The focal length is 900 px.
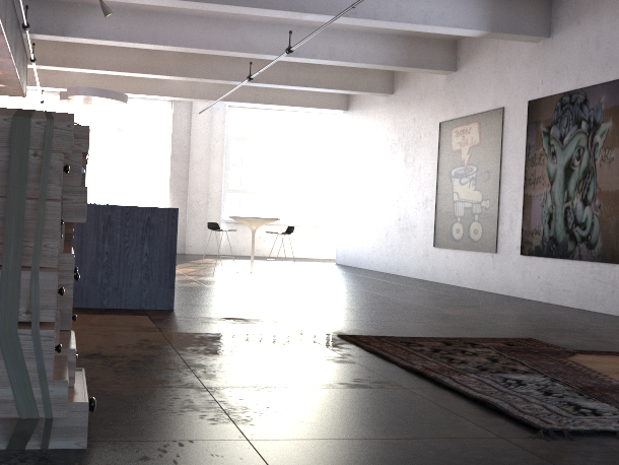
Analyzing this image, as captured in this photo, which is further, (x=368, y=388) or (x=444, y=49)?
(x=444, y=49)

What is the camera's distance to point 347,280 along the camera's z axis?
14350 mm

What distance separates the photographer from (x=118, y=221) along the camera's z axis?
8272 mm

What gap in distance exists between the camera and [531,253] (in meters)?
12.2

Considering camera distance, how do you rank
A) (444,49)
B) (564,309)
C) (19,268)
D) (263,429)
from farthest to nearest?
(444,49)
(564,309)
(263,429)
(19,268)

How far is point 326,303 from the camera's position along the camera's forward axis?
32.9ft

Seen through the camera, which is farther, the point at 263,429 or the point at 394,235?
the point at 394,235

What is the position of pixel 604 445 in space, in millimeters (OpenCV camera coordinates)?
(1232, 890, 3822)

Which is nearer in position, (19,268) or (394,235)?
(19,268)

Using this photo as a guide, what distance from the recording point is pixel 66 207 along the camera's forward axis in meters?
3.66

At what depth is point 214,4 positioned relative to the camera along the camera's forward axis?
426 inches

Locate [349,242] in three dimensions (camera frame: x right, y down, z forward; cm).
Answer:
(87, 21, 1979)

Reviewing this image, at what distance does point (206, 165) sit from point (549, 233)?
39.1 ft

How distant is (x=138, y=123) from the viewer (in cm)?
2177

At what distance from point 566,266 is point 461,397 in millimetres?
7067

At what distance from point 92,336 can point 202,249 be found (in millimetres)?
15891

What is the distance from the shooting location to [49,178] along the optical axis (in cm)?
331

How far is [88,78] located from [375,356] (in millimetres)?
14332

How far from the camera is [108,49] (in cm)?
1611

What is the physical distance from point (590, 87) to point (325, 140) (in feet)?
41.7

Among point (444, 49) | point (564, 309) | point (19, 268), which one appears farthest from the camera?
point (444, 49)

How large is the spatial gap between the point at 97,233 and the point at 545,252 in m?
6.20

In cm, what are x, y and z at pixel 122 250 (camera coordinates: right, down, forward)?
(-174, 17, 829)
